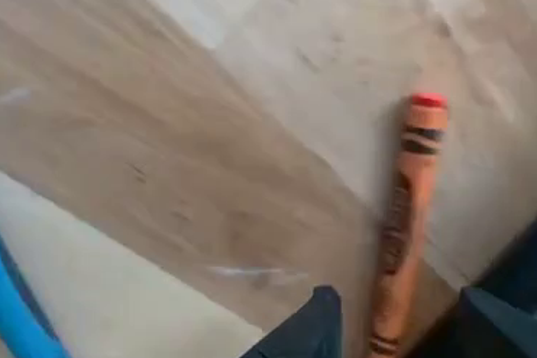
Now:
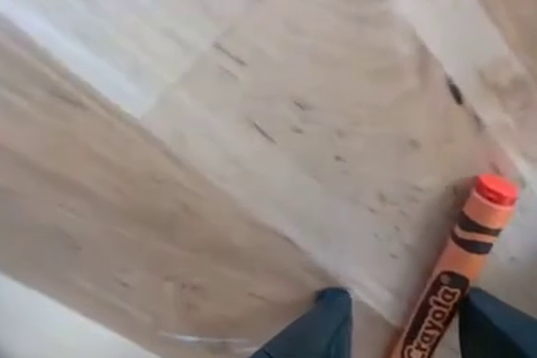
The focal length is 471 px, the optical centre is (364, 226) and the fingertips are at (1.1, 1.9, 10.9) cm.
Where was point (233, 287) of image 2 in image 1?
[277, 213]
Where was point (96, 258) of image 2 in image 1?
[157, 190]
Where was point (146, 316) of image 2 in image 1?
[195, 249]
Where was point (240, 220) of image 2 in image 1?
[286, 144]
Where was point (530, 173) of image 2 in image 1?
[497, 93]
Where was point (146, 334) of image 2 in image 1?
[194, 269]
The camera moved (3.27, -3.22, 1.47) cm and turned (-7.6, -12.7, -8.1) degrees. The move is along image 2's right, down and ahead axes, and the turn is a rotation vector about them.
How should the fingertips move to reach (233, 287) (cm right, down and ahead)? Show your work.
In image 1: (277, 213)
Lens distortion: small
Corrected for the turn = (277, 213) rotated by (7.6, 12.7, 8.1) degrees = (389, 146)
Parallax in x = 389 - 233 = 156 px
Pixels from centre = 389 - 364 = 25 px
Depth = (focal length * move right - pixels from centre * move ahead) / parallax = (471 * 3.27 - 25 * 1.47) / 156 = (1540.17 - 36.75) / 156 = 1503.42 / 156 = 9.6 cm
Right of the camera = (x - centre x) * depth / focal length = (233 - 364) * 9.6 / 471 = -2.7 cm
Down from the camera = (y - centre y) * depth / focal length = (287 - 226) * 9.6 / 471 = 1.2 cm
From the fingertips = (right, down, depth) - fingertips = (-2.7, 1.2, 9.6) - (1.1, 1.9, 10.9) = (-3.8, -0.7, -1.3) cm
Between the fingers? maybe
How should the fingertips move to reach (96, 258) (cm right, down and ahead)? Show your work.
In image 1: (157, 190)
Lens distortion: small
Corrected for the turn = (157, 190) rotated by (7.6, 12.7, 8.1) degrees = (280, 110)
Parallax in x = 280 - 96 = 184 px
Pixels from centre = 280 - 364 = -84 px
Depth = (focal length * move right - pixels from centre * move ahead) / parallax = (471 * 3.27 - (-84) * 1.47) / 184 = (1540.17 - (-123.48)) / 184 = 1663.65 / 184 = 9.0 cm
Right of the camera = (x - centre x) * depth / focal length = (96 - 364) * 9.0 / 471 = -5.1 cm
Down from the camera = (y - centre y) * depth / focal length = (258 - 226) * 9.0 / 471 = 0.6 cm
From the fingertips = (right, down, depth) - fingertips = (-5.1, 0.6, 9.0) - (1.1, 1.9, 10.9) = (-6.2, -1.3, -1.9) cm
Between the fingers? no
